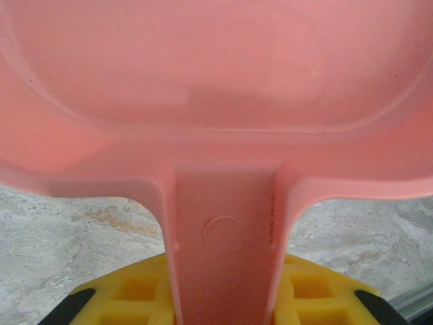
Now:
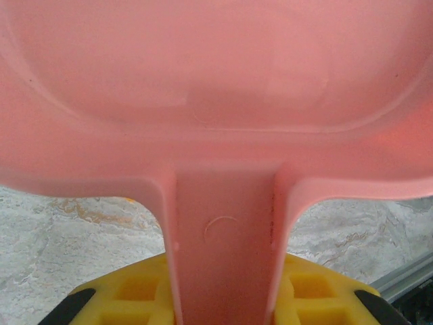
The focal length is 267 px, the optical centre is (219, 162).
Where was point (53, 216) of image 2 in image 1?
[88, 224]
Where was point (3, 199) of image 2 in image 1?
[46, 207]
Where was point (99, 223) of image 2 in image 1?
[128, 232]
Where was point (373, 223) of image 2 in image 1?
[386, 242]
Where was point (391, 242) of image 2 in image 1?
[404, 261]
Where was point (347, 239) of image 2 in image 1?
[360, 257]
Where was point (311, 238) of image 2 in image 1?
[324, 255]
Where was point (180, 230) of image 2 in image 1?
moved
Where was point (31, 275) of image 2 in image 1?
[66, 278]
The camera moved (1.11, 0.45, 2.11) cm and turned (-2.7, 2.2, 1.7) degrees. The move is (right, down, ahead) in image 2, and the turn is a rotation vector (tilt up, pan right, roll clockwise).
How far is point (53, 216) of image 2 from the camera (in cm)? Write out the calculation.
Same point in image 1: (88, 224)
Lens distortion: small
Corrected for the turn = (88, 224) rotated by (2.7, -2.2, -1.7) degrees = (78, 216)
Parallax in x = 78 − 53 = 25 px
Pixels from centre = 78 − 219 = -141 px
Depth = (focal length × move right − pixels from centre × move ahead) / parallax = (267 × 1.11 − (-141) × 2.11) / 25 = (296.37 − (-297.51)) / 25 = 593.88 / 25 = 23.8 cm
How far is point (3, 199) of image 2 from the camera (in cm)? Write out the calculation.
Same point in image 1: (46, 207)
Lens distortion: small
Corrected for the turn = (46, 207) rotated by (2.7, -2.2, -1.7) degrees = (34, 200)
Parallax in x = 34 − 3 = 31 px
Pixels from centre = 34 − 219 = -185 px
Depth = (focal length × move right − pixels from centre × move ahead) / parallax = (267 × 1.11 − (-185) × 2.11) / 31 = (296.37 − (-390.35)) / 31 = 686.72 / 31 = 22.2 cm
